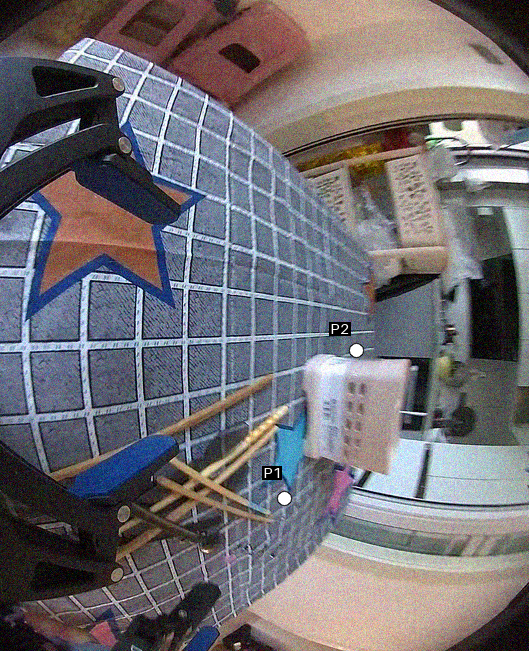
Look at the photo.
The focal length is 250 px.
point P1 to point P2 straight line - 332 millimetres
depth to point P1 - 305 millimetres
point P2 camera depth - 502 millimetres
